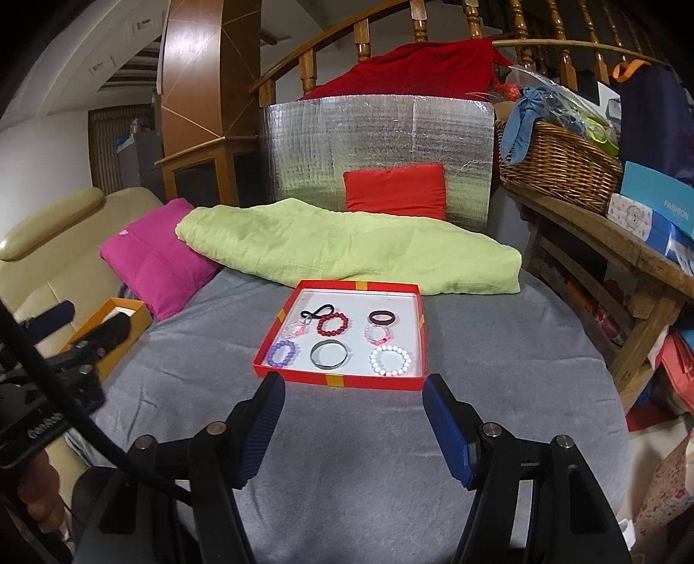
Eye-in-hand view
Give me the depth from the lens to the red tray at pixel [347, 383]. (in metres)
0.378 m
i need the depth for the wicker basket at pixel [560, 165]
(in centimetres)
47.9 cm
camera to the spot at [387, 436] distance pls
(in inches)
12.2 in
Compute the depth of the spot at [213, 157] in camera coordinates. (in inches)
34.3 in
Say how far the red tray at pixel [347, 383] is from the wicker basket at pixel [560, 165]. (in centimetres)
76.0 cm
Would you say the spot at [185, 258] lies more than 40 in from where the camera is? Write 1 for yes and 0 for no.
0
